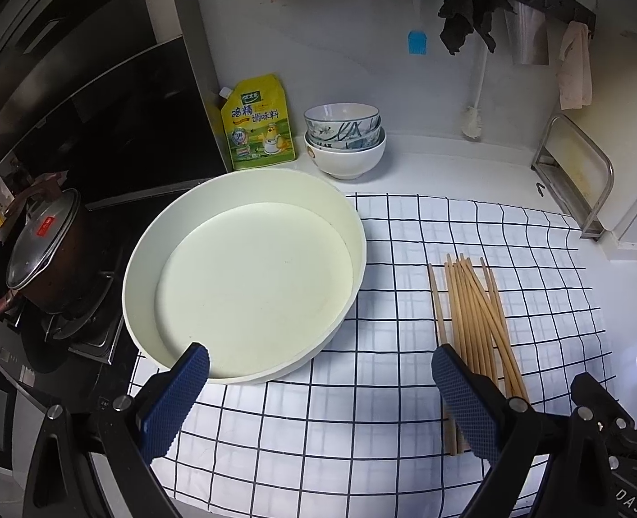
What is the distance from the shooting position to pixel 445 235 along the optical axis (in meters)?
0.369

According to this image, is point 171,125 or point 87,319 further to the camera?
point 171,125

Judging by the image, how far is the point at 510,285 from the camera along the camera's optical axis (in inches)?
12.24

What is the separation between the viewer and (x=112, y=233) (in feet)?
1.242

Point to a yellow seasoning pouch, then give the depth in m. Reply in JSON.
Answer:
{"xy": [259, 122], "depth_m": 0.463}

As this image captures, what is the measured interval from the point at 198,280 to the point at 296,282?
131 millimetres

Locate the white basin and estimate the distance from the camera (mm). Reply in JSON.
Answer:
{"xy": [245, 280], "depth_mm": 327}

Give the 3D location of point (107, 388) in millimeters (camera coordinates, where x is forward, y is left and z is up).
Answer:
(270, 295, -177)

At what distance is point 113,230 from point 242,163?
27.9 centimetres

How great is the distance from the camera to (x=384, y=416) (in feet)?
0.787

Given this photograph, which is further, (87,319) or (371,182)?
(371,182)

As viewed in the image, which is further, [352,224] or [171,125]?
[171,125]

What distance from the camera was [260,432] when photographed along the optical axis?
0.783 feet

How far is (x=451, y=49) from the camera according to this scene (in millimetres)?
284

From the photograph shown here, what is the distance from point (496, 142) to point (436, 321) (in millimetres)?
429

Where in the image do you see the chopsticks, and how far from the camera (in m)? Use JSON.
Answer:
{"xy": [470, 317], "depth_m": 0.289}

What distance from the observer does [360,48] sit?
0.359m

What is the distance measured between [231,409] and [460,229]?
1.268 ft

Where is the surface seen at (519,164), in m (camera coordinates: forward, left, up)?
(0.473, -0.450, 0.218)

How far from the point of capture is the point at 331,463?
0.704 ft
